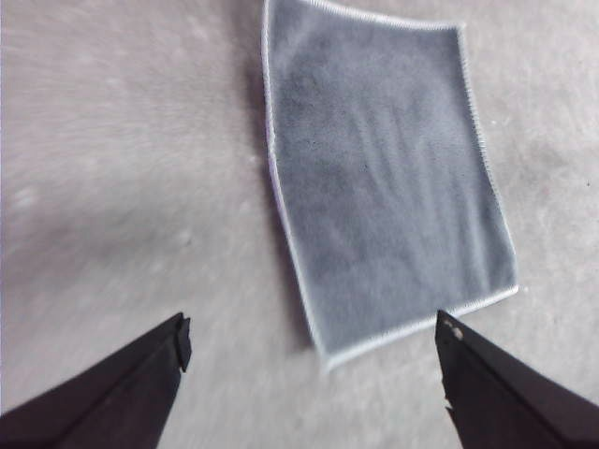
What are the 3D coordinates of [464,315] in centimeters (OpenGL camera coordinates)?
(12.3, -7.4, -34.1)

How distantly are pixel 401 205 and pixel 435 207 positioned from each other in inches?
1.52

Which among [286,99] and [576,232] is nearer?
[286,99]

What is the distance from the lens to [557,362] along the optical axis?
0.396 meters

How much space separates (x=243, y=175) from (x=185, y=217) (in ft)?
0.153

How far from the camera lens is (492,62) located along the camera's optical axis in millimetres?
448

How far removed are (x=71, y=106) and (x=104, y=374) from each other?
0.185m

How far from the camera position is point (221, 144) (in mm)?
265

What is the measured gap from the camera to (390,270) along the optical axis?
309mm

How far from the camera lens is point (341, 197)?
301 millimetres

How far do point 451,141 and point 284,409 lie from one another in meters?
0.266

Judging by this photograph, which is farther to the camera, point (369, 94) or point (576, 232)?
point (576, 232)

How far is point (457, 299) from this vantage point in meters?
0.340

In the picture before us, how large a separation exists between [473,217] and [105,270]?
293mm

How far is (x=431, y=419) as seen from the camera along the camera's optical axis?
0.304 m

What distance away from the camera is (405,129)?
353 millimetres

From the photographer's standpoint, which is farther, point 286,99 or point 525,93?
point 525,93

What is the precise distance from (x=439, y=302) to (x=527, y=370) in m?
0.241

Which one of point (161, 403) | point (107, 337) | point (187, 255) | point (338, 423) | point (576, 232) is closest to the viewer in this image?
point (161, 403)

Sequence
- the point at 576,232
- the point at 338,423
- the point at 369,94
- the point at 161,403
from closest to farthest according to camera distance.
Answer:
1. the point at 161,403
2. the point at 338,423
3. the point at 369,94
4. the point at 576,232

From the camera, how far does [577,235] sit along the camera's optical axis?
18.18 inches

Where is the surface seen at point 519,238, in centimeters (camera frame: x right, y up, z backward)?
(19.8, -1.4, -40.6)

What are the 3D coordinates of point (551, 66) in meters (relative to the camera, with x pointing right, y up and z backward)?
(0.288, 0.189, -0.513)
